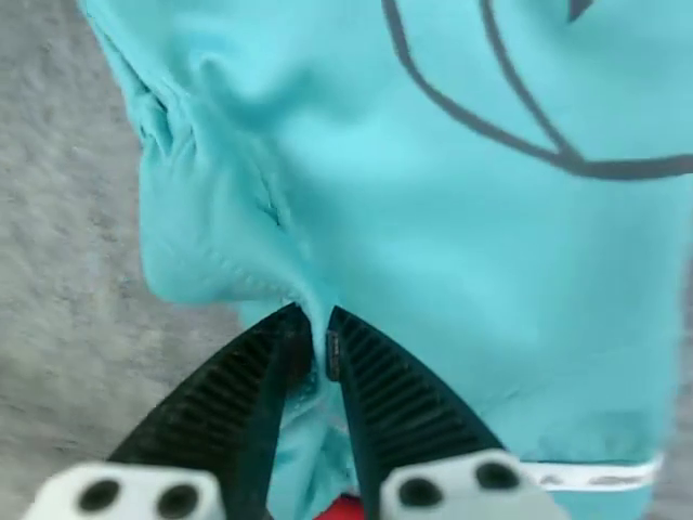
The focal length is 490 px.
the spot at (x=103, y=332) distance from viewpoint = 7 inches
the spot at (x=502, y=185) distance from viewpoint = 5 inches
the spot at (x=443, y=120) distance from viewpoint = 5 inches
